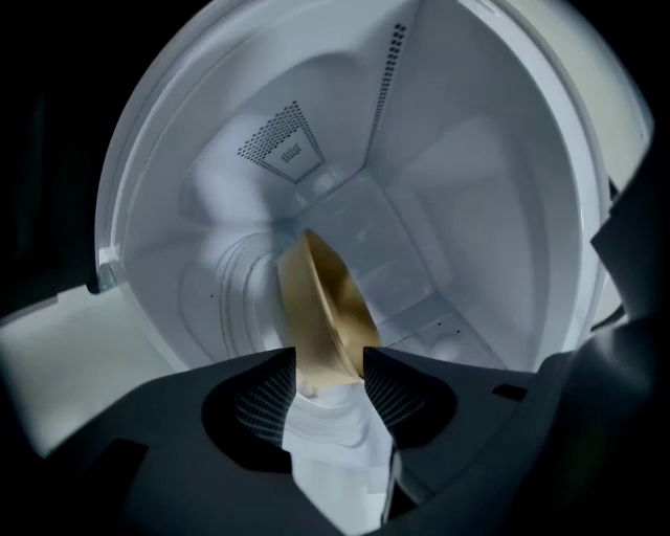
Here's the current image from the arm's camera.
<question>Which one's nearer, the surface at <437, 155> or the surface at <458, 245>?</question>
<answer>surface at <437, 155></answer>
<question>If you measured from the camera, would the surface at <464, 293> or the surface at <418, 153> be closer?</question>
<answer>surface at <418, 153></answer>
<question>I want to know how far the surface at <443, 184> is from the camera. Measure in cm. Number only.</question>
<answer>29.9</answer>
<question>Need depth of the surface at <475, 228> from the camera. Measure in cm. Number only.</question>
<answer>31.6</answer>
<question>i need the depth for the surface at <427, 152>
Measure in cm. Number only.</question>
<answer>28.3</answer>
